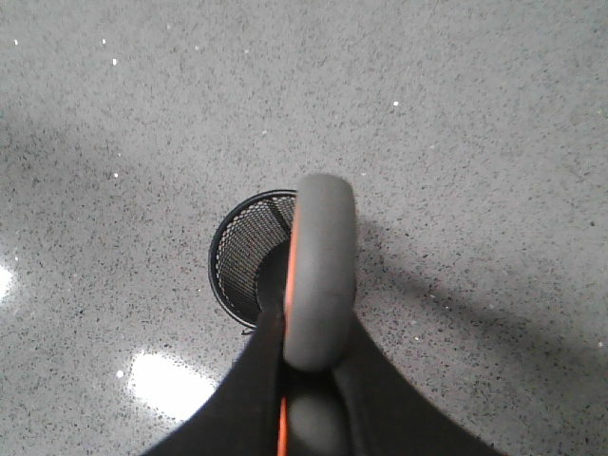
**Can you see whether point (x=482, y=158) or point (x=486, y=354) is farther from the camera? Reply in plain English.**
Point (x=482, y=158) is more distant.

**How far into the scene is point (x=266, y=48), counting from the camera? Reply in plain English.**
Somewhere near 46.0 centimeters.

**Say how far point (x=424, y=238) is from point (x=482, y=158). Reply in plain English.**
Somewhere around 8.5 centimeters.

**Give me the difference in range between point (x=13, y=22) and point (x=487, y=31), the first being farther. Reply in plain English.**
I'd say 10.6 centimeters.

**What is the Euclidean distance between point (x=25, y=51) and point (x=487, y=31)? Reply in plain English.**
I'd say 47.9 centimeters.

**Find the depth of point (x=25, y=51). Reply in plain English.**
Somewhere near 51.1 centimeters.

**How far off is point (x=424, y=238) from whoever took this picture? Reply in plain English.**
I'd say 36.9 centimeters.

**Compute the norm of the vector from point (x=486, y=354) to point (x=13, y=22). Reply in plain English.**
59.5 centimeters

